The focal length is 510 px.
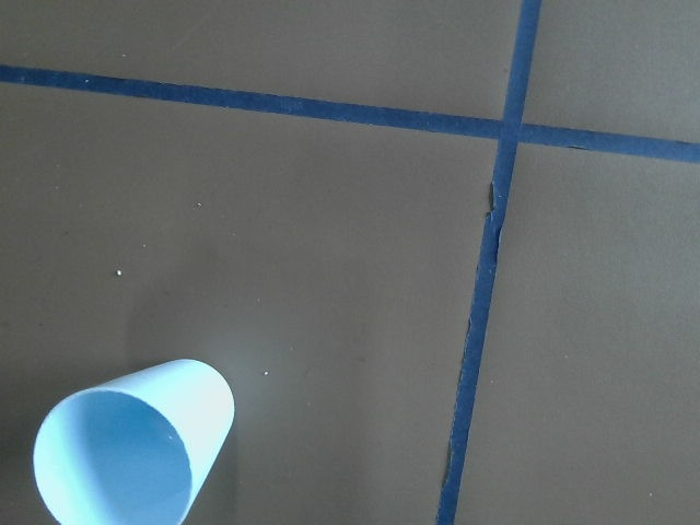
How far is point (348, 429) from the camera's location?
0.30 metres

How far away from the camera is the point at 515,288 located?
0.28m

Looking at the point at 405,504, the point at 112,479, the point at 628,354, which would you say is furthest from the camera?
the point at 405,504

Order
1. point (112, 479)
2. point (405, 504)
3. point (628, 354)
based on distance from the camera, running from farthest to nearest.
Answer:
1. point (405, 504)
2. point (628, 354)
3. point (112, 479)

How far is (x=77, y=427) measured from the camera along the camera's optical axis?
243 millimetres

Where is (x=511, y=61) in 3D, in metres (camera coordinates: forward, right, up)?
(0.269, 0.085, 0.106)

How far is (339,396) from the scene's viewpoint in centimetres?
29.6

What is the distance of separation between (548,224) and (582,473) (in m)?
0.14

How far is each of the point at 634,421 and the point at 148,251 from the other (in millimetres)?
294

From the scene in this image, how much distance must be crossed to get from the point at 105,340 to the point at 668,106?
34.4 cm

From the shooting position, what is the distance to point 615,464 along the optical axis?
0.28 m

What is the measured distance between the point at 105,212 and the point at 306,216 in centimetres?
12.2

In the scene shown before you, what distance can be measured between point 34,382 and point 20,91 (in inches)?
7.04

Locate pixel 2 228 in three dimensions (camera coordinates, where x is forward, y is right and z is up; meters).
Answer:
(0.310, -0.215, 0.020)

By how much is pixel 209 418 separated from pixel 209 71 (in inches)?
7.51

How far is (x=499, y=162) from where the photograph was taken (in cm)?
27.4

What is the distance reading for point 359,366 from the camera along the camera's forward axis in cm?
29.3

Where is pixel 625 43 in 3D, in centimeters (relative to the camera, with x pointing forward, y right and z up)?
(26.3, 14.3, 11.3)

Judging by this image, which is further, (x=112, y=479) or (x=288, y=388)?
(x=288, y=388)

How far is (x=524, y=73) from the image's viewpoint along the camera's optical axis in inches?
10.60

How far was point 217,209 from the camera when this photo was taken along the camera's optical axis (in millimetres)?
294

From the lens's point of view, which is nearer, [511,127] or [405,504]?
[511,127]

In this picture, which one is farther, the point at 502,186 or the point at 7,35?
the point at 7,35
